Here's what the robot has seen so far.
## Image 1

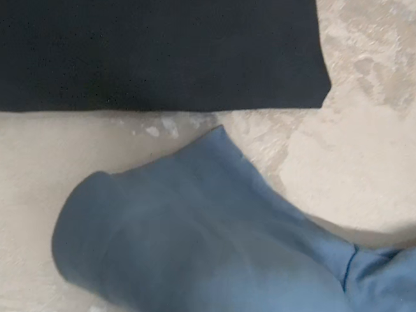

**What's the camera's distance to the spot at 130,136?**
In camera coordinates, the spot at 130,136 has a depth of 24.8cm.

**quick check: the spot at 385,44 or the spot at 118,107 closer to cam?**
Weighing the spot at 385,44 against the spot at 118,107 for camera distance, the nearer is the spot at 118,107.

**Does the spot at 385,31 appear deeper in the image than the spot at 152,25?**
Yes

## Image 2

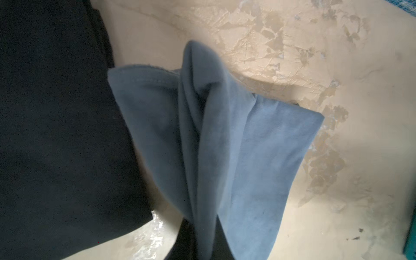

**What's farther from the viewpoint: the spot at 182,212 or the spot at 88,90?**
Comparing the spot at 88,90 and the spot at 182,212, the more distant object is the spot at 88,90.

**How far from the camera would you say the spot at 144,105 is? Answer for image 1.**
From where the picture was taken, the spot at 144,105 is about 23.6cm away.

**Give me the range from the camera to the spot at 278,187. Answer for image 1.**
Looking through the camera, the spot at 278,187 is about 27.5cm away.

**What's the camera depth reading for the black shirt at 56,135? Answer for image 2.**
The distance from the camera to the black shirt at 56,135 is 12.6cm.

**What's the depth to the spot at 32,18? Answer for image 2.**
The distance between the lens and the spot at 32,18 is 11.0cm.

